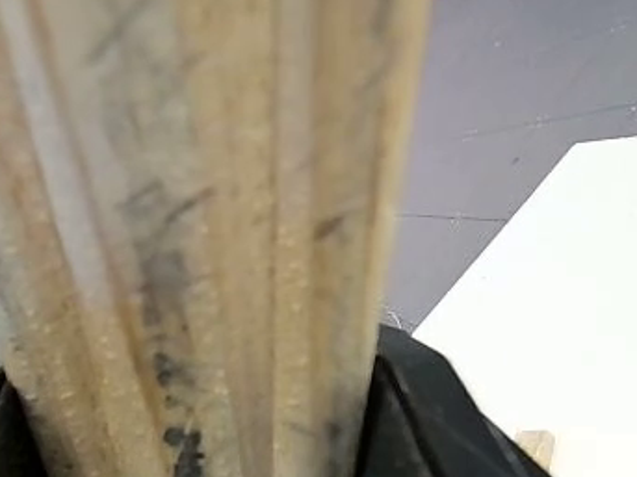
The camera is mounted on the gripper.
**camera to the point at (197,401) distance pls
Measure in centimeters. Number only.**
6.5

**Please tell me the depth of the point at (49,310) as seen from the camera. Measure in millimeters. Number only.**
56

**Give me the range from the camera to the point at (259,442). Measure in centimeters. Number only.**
6.7

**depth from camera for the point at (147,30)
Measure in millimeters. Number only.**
67

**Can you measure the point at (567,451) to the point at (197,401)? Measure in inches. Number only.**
16.5

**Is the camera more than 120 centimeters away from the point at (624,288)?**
no

